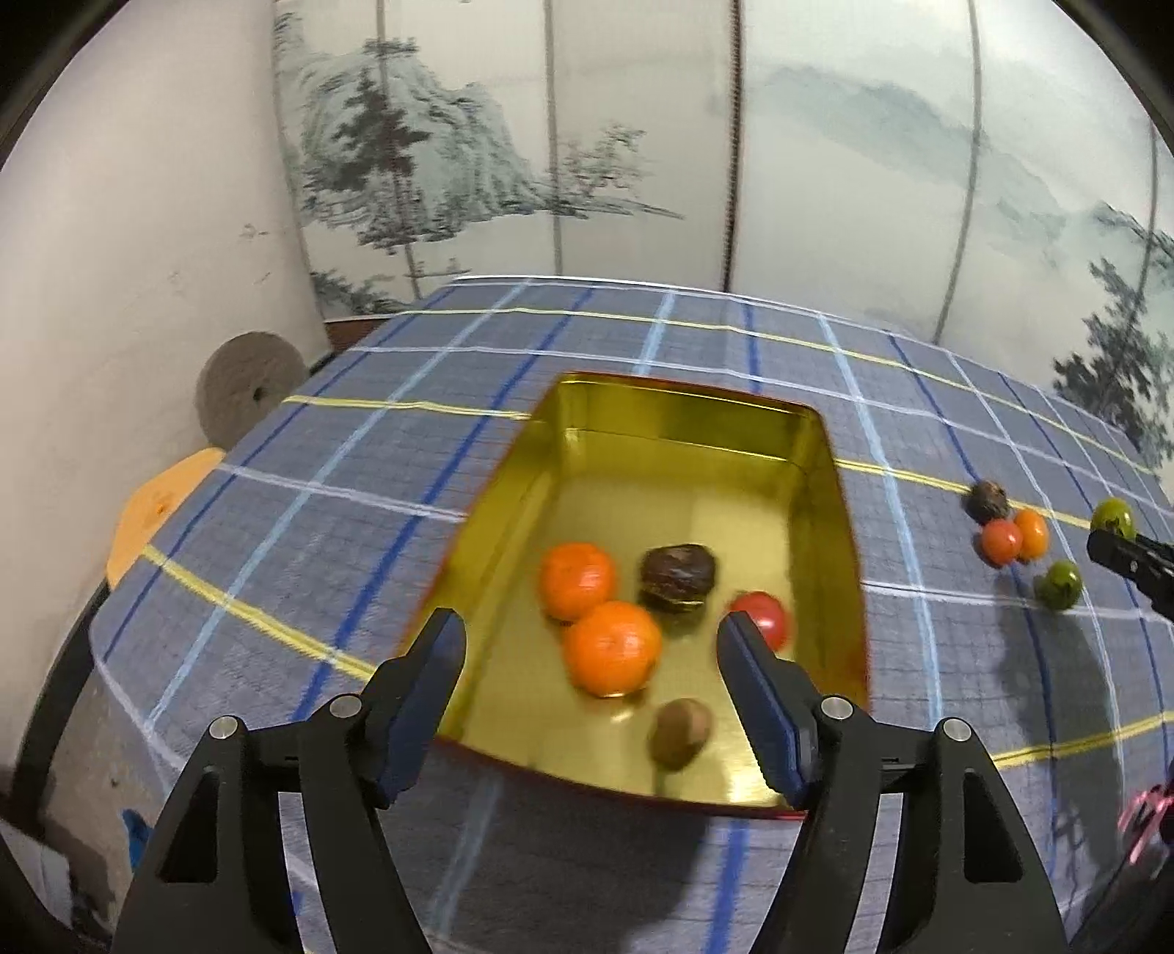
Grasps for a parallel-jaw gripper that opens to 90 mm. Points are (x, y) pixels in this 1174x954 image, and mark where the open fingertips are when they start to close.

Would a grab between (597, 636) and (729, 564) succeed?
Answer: No

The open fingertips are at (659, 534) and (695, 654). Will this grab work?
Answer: Yes

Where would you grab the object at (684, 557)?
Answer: [[660, 534], [699, 654]]

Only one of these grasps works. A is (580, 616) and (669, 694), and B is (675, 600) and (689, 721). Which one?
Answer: A

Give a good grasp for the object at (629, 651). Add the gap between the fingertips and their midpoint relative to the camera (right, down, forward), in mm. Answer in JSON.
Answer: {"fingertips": [[542, 659], [681, 665]], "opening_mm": 62, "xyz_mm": [10, 74, 188]}

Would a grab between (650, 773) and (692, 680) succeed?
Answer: Yes

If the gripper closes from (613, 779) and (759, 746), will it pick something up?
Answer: No

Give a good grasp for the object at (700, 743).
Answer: [[677, 779], [688, 682]]

